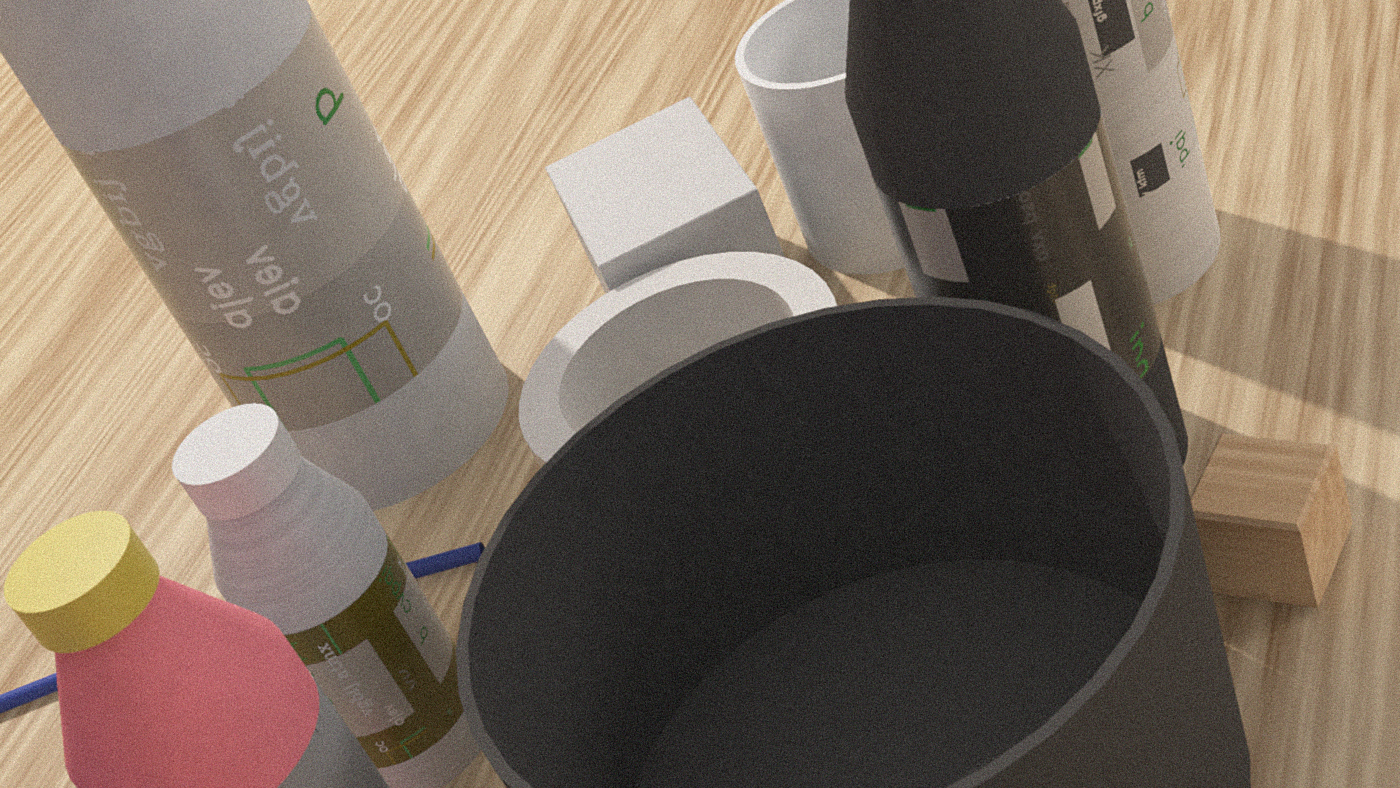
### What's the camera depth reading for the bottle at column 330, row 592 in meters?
0.519

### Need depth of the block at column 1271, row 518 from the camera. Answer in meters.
0.491

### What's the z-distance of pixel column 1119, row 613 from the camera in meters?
0.521

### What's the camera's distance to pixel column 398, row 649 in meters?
0.539

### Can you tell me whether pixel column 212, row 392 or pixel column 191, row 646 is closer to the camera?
pixel column 191, row 646

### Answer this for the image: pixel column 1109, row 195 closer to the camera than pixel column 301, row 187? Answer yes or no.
Yes

